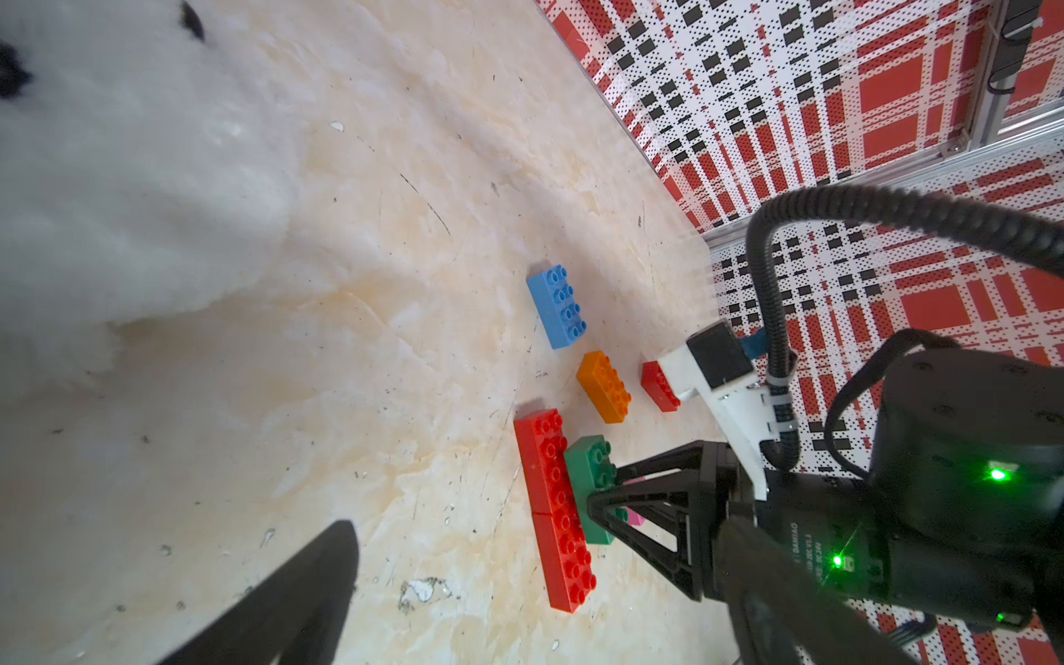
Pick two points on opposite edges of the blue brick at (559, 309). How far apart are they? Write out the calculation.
Real size ≈ 6.4 cm
Edge pixels: (544, 271), (573, 344)
Size in the image = sqrt((573 - 544)^2 + (344 - 271)^2) = 79 px
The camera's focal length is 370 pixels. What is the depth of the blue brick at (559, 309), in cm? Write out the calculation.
Depth = focal length * real size / size in the image = 370 * 6.4 / 79 = 30.0 cm
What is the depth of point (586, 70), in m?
0.59
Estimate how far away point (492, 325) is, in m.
0.28
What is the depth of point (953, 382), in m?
0.16
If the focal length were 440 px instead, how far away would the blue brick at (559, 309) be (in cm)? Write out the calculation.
Depth = focal length * real size / size in the image = 440 * 6.4 / 79 = 35.6 cm
